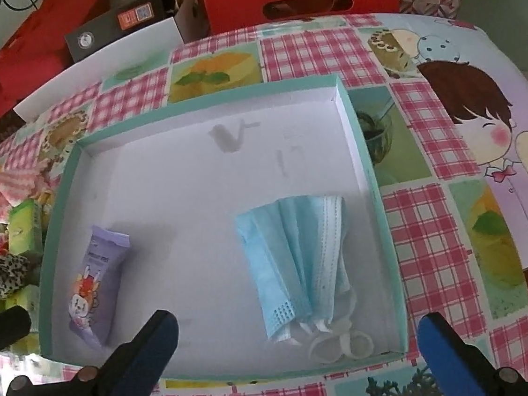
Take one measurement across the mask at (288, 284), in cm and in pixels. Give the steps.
Actual size ~ 5.5 cm
Endpoints: (257, 291), (346, 273)
Size in pixels = sqrt((346 - 257)**2 + (291 - 273)**2) = 91 px
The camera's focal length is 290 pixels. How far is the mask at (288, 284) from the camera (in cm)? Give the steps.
Distance = focal length * actual size / size in pixels = 290 * 5.5 / 91 = 17.5 cm
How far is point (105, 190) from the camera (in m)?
0.243
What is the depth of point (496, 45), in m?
0.284
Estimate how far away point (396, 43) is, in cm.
28.9
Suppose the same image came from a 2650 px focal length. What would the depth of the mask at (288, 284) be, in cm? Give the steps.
Distance = focal length * actual size / size in pixels = 2650 * 5.5 / 91 = 160.2 cm
